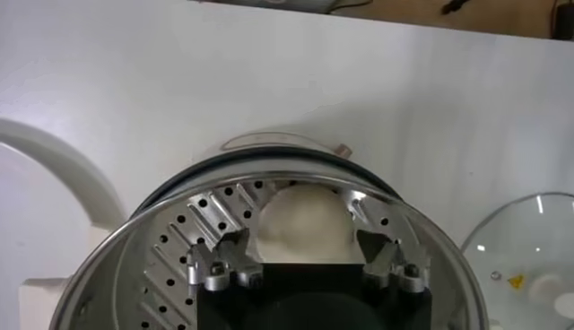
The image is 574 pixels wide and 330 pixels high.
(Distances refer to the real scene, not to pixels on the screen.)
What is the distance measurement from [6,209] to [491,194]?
0.658 m

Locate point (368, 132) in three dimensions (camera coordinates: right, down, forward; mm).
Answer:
(106, -46, 399)

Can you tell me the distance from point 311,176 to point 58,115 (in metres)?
0.326

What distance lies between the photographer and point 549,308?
476 millimetres

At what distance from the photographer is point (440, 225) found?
1.461ft

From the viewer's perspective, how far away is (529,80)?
1.349ft

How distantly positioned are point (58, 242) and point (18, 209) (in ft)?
0.196

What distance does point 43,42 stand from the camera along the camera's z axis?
0.323m

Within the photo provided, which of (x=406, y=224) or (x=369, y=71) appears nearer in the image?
(x=406, y=224)

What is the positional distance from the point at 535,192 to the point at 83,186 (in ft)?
2.115

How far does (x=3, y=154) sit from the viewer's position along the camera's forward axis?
332mm

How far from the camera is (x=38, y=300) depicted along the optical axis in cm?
19.6

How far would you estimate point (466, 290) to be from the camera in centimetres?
19.5

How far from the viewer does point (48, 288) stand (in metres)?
0.196

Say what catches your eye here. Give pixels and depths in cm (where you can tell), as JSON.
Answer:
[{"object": "perforated tray", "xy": [178, 260], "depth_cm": 25.1}, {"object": "baozi", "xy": [303, 223]}]

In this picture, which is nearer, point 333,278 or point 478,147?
point 333,278

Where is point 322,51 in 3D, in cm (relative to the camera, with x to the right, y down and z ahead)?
(4.0, -14.4, 36.8)

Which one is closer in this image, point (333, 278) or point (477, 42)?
point (333, 278)
